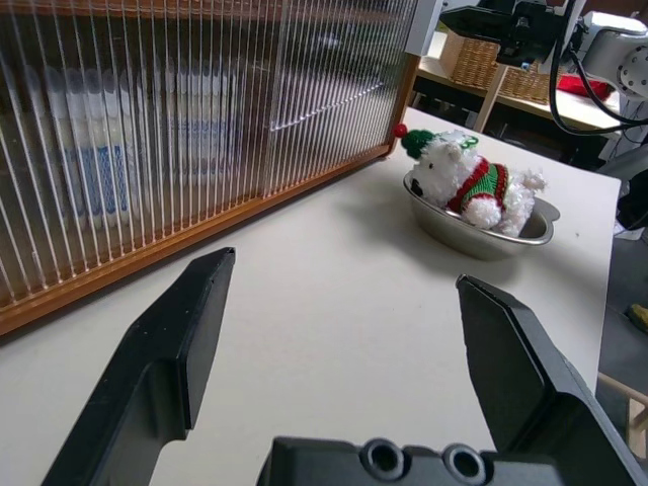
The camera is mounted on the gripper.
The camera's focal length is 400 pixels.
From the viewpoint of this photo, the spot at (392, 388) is 23 cm away.
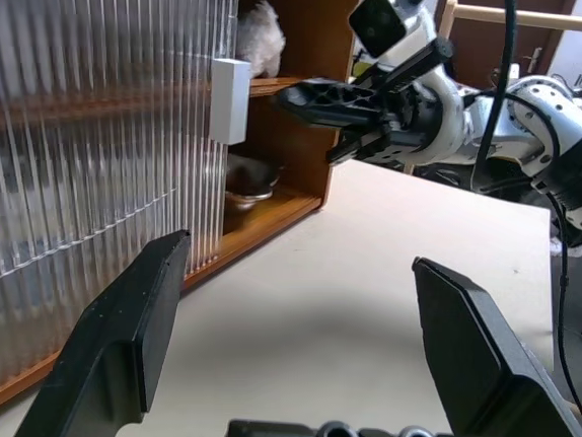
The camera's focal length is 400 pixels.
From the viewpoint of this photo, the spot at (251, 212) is 45 cm away.
